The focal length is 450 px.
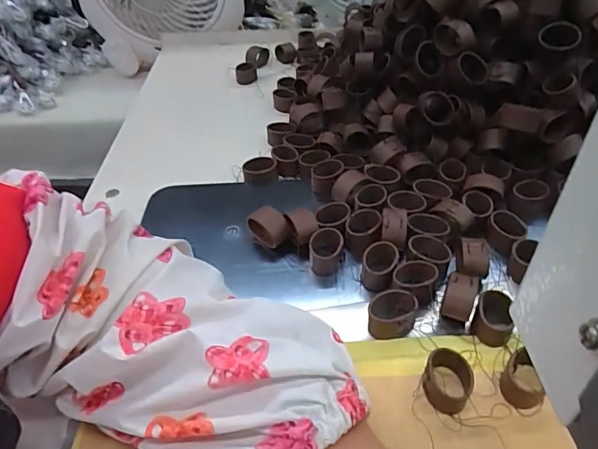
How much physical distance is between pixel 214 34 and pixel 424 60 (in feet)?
1.376

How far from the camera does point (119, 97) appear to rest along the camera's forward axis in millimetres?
719

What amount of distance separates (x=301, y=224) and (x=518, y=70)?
23.1cm

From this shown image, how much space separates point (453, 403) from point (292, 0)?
30.76 inches

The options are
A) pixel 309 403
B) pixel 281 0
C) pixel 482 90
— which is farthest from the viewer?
pixel 281 0

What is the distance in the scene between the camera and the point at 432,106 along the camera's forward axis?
0.395 meters

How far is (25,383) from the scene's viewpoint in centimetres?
24.3

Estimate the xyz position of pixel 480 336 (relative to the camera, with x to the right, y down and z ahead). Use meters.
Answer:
(0.114, 0.070, 0.274)

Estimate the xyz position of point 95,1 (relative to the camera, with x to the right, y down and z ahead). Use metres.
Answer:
(-0.293, -0.323, 0.677)

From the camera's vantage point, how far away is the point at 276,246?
34.7cm

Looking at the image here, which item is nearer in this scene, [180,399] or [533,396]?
[180,399]

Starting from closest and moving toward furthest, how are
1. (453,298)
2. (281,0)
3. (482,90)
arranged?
1. (453,298)
2. (482,90)
3. (281,0)

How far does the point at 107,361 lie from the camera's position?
0.208 metres

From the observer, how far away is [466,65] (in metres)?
0.378

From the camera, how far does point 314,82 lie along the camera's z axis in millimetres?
511

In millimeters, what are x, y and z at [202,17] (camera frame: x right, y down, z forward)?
(-146, -316, 702)

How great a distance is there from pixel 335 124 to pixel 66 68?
484 millimetres

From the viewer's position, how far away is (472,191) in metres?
0.361

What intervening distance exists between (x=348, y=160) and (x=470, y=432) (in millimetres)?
251

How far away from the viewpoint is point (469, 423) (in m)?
0.239

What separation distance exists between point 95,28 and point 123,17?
0.199 feet

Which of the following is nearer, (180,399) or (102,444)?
(180,399)

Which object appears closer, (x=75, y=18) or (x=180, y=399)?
(x=180, y=399)
